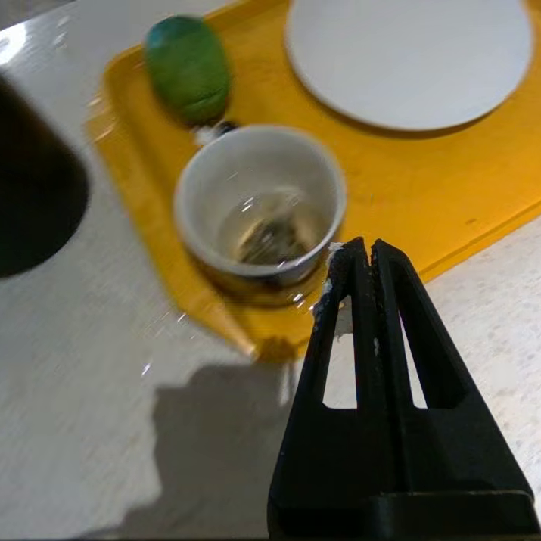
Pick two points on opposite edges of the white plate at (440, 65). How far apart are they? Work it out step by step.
Actual size ~ 20.0 cm
Edge pixels: (292, 65), (527, 65)
Size in pixels = 527 - 292 = 235 px
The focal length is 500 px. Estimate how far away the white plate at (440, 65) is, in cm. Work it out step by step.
Distance = focal length * actual size / size in pixels = 500 * 20.0 / 235 = 42.6 cm
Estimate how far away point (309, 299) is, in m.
0.343
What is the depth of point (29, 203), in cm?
31.9
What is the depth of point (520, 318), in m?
0.346
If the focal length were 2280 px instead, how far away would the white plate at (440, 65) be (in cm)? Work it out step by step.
Distance = focal length * actual size / size in pixels = 2280 * 20.0 / 235 = 194.0 cm
